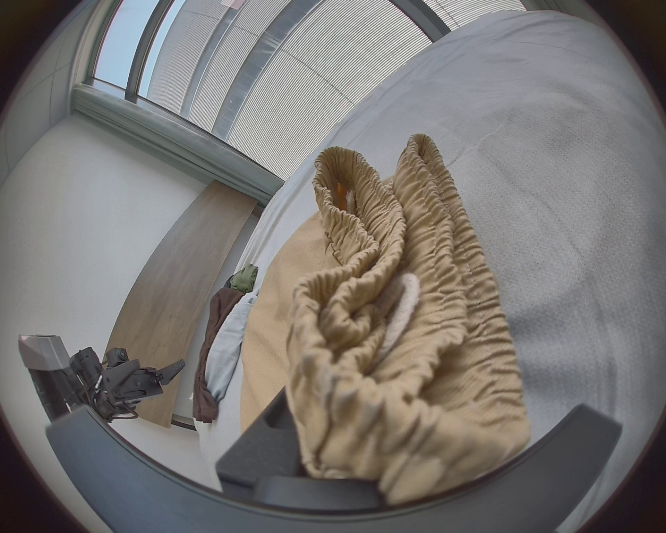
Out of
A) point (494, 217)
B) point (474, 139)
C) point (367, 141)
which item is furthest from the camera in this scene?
point (367, 141)

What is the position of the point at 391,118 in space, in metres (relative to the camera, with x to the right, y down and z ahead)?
(0.104, -0.260, 0.251)

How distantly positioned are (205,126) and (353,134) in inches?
50.66

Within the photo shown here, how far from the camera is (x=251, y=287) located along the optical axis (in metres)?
0.45

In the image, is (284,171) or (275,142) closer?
(275,142)

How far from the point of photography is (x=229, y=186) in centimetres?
119.3

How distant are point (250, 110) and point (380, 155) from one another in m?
1.18

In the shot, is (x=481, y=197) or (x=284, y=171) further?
(x=284, y=171)

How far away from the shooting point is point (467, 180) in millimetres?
98

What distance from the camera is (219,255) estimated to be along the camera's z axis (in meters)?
0.97

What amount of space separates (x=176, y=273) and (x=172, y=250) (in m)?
0.14

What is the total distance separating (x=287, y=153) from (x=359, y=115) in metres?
0.77

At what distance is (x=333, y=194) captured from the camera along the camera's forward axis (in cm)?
12.7

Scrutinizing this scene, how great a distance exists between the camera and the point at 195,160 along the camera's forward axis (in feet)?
3.15

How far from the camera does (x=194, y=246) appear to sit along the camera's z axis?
2.901 feet

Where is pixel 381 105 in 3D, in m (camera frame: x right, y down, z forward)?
(0.123, -0.405, 0.348)

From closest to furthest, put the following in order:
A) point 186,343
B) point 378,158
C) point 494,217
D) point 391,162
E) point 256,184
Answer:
point 494,217 → point 391,162 → point 378,158 → point 186,343 → point 256,184

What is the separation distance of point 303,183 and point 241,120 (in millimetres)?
922

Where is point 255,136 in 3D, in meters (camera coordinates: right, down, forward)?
(-0.510, -0.866, 0.985)

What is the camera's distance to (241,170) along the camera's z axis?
1.07 meters

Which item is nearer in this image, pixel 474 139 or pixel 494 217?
pixel 494 217

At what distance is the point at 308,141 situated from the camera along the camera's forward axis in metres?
1.00

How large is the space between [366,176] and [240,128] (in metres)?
1.34
